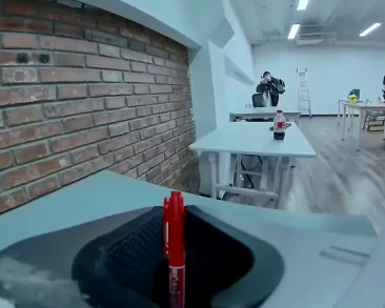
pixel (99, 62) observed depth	48.1 centimeters
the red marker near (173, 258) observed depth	10.7 centimeters
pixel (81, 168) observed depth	48.8 centimeters
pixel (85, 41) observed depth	40.9 centimeters
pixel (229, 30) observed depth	109.4 centimeters
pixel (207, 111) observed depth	122.4 centimeters
